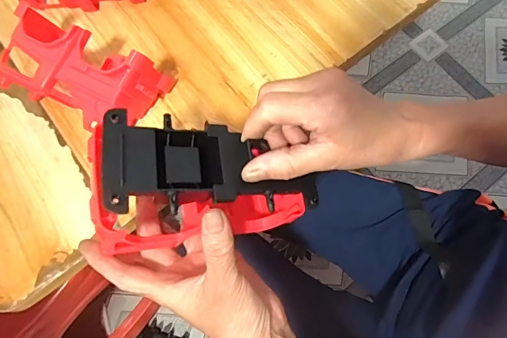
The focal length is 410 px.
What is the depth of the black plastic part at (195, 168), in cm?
28.4
